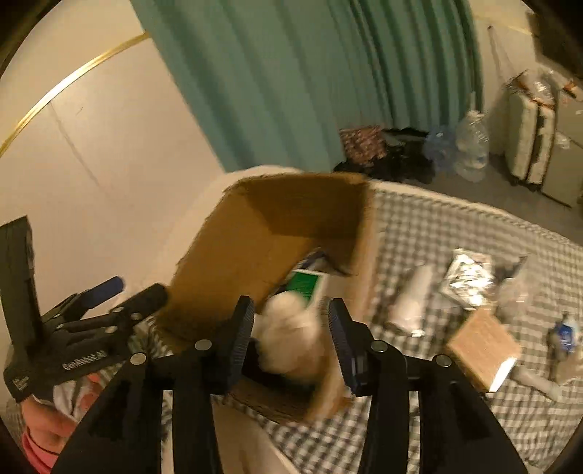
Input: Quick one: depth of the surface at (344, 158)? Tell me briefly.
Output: Somewhere near 1.390 m.
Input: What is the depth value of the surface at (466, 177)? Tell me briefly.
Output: 1.055 m or so.
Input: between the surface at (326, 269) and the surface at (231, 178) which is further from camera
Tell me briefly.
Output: Probably the surface at (231, 178).
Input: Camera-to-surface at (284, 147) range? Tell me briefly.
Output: About 0.896 m.
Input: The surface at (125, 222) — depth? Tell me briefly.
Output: I'd estimate 0.443 m.
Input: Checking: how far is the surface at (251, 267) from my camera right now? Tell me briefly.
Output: Approximately 0.396 m.
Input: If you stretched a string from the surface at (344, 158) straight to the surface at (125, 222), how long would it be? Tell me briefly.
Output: The distance is about 1.322 m.
